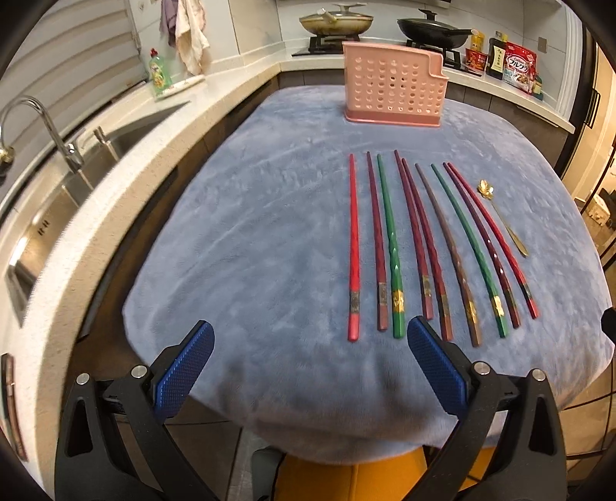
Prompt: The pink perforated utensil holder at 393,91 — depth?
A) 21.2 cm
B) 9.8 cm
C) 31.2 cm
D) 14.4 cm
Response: C) 31.2 cm

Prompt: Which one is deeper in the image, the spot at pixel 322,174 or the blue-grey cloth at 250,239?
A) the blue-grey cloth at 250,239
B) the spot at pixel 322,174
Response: B) the spot at pixel 322,174

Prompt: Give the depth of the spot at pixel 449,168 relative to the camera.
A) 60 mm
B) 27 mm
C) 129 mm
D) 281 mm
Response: D) 281 mm

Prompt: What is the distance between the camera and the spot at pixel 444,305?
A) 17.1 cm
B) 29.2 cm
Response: A) 17.1 cm

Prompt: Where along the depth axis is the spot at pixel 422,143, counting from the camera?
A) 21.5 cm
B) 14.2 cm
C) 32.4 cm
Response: C) 32.4 cm

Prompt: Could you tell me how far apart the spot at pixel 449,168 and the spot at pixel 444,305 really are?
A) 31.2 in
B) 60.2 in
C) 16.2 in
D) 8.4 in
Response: D) 8.4 in

